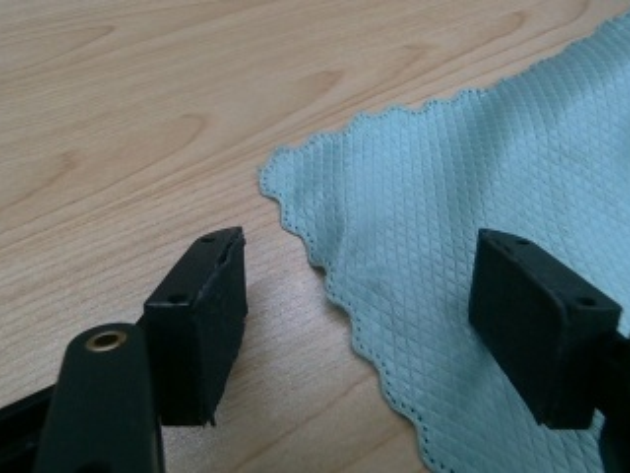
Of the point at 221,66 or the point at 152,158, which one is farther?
the point at 221,66

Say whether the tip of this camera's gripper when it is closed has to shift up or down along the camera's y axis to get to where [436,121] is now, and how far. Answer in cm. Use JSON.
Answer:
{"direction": "up", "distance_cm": 4.6}

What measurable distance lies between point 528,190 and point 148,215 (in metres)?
0.11

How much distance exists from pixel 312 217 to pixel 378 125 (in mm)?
42

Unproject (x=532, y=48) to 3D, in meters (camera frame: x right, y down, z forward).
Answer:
(0.082, -0.071, 0.161)

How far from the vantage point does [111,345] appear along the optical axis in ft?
0.21

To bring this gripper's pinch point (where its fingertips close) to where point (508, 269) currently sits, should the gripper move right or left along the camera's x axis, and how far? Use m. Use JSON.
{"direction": "right", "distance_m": 0.026}

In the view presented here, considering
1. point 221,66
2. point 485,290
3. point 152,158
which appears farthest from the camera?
point 221,66

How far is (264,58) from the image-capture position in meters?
0.16

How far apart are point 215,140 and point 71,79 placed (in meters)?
0.06

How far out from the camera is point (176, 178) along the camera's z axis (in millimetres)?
129

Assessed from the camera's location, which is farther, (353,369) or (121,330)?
(353,369)

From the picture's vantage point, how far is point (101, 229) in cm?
12.0

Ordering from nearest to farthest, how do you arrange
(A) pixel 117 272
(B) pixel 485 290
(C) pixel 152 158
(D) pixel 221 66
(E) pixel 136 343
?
1. (E) pixel 136 343
2. (B) pixel 485 290
3. (A) pixel 117 272
4. (C) pixel 152 158
5. (D) pixel 221 66

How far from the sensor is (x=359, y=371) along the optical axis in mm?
100

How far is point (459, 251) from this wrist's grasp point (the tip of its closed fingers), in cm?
2.9

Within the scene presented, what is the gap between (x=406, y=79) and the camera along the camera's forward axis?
152 millimetres

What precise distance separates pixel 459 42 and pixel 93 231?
0.14m

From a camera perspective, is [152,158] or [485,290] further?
[152,158]

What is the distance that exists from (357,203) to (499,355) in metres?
0.06

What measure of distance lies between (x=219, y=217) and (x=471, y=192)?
73mm

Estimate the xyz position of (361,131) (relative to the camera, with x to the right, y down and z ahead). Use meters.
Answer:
(0.015, -0.034, 0.139)

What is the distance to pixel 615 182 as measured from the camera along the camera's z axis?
12.5 centimetres

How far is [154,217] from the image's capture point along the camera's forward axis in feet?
0.40

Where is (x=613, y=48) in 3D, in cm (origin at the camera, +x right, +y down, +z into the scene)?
(10.5, -6.7, 14.9)

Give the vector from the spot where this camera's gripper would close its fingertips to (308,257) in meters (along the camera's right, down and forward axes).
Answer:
(-0.012, -0.002, 0.002)

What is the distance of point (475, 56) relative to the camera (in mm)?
159
